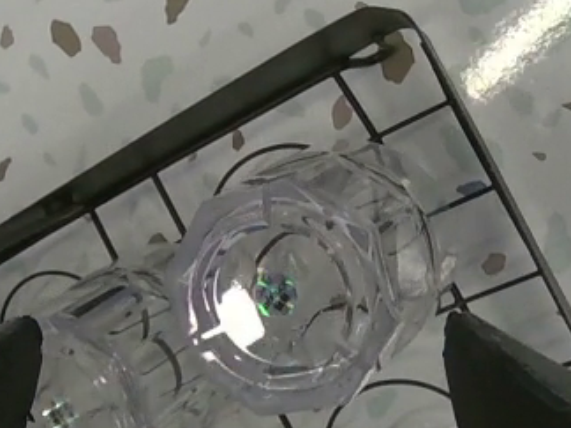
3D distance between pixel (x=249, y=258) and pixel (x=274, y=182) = 22 millimeters
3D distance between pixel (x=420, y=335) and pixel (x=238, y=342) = 119 millimeters
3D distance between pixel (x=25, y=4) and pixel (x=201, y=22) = 94 millimeters
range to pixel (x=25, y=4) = 329 millimeters
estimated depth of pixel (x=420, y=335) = 290 millimeters
